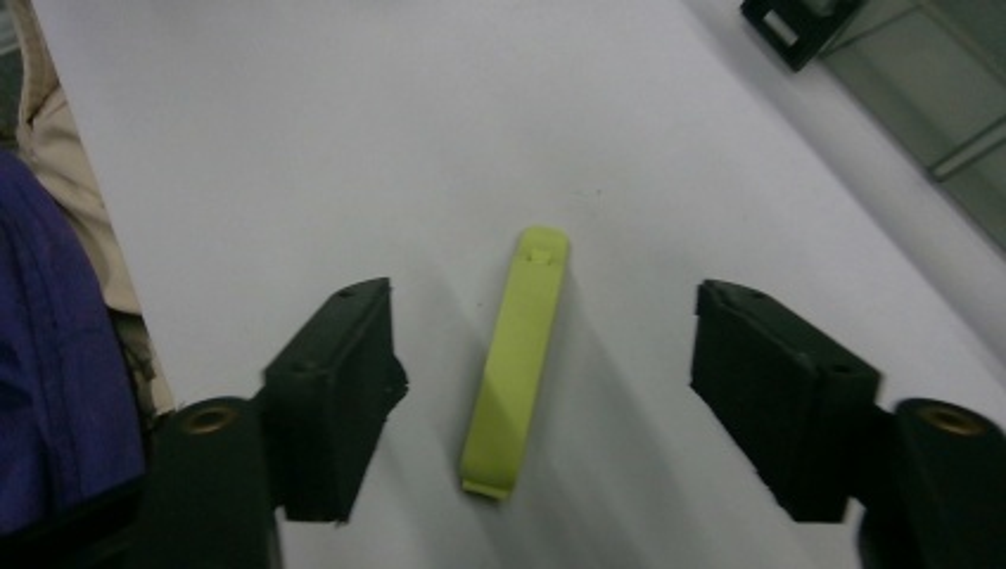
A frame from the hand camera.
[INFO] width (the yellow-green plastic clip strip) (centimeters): 1.3
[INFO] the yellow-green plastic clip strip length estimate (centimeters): 6.9
